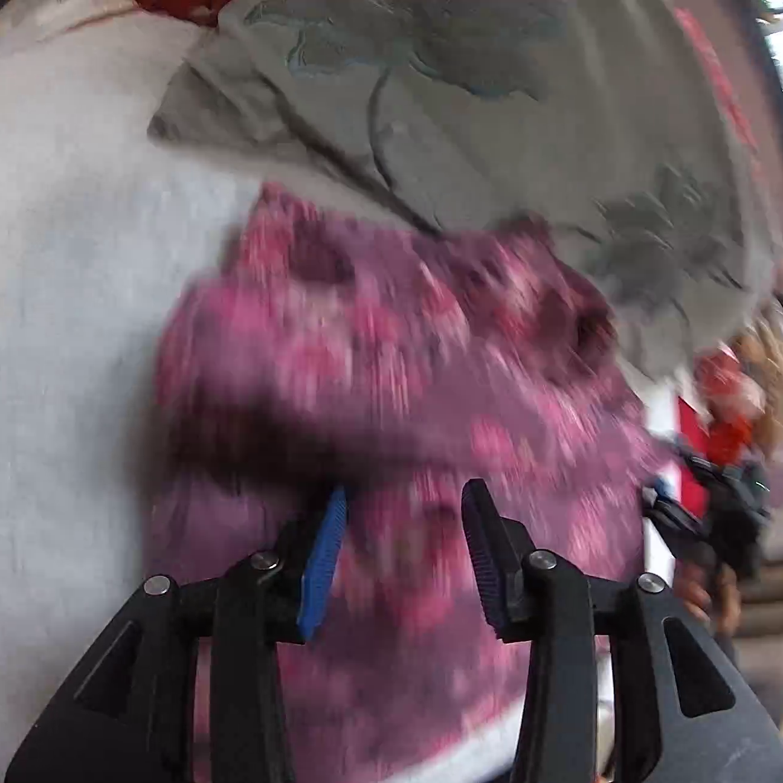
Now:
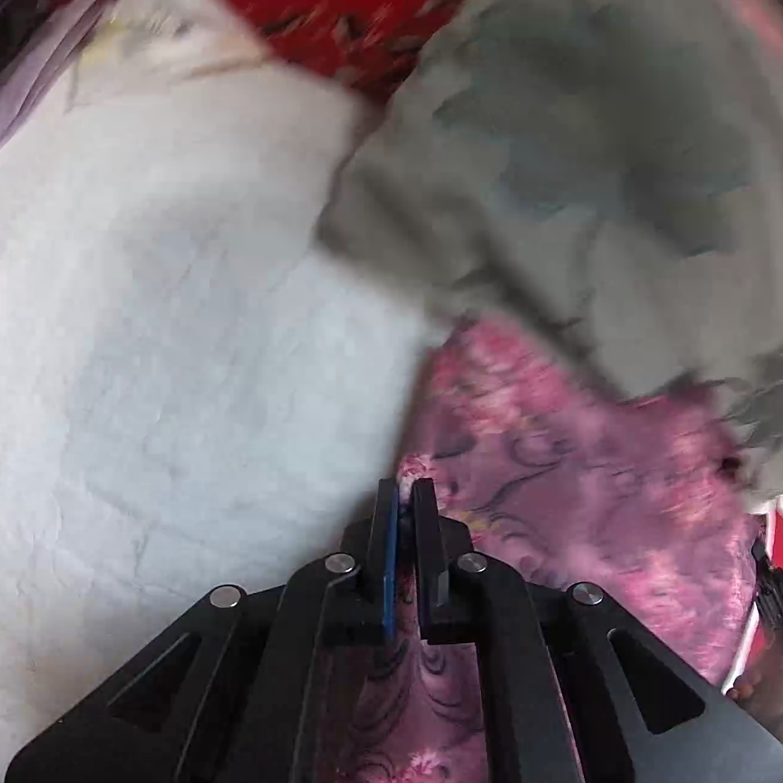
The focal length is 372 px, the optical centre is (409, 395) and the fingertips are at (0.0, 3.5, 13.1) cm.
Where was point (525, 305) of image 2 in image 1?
[327, 156]
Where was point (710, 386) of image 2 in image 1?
[548, 225]
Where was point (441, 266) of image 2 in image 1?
[247, 131]
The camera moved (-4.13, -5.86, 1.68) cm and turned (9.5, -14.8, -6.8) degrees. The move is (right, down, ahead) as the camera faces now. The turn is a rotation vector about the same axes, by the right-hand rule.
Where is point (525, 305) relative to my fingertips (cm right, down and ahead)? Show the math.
Match in image 1: (327, 156)
Lens distortion: too large to triangulate
Depth ~ 14.4 cm
Right of the camera ~ 4.8 cm
Down from the camera ~ -3.7 cm
From the fingertips = (right, down, depth) - fingertips = (4.8, -3.7, 14.4) - (0.0, 3.5, 13.1) = (4.8, -7.2, 1.3) cm
Between the fingers? no
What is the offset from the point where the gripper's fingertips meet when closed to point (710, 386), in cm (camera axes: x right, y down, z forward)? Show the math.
Match in image 1: (548, 225)
Lens distortion: too large to triangulate
Depth ~ 17.0 cm
Right of the camera ~ 18.2 cm
Down from the camera ~ -0.6 cm
From the fingertips = (right, down, depth) - fingertips = (18.2, -0.6, 17.0) - (0.0, 3.5, 13.1) = (18.2, -4.1, 3.9) cm
Between the fingers? no
